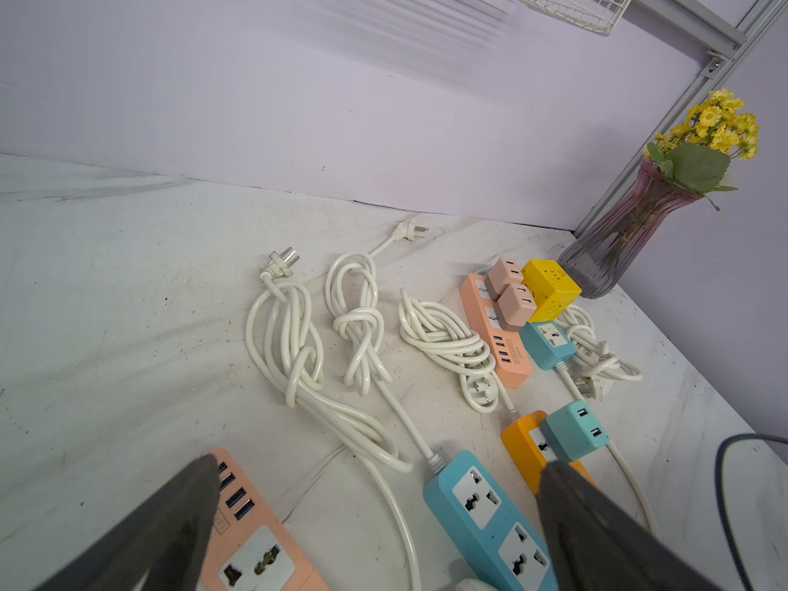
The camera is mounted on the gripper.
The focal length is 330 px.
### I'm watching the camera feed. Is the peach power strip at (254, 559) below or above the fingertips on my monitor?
below

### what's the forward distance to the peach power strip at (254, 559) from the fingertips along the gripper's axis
53 millimetres

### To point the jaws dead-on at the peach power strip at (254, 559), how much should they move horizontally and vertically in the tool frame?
left by 81 millimetres, down by 148 millimetres

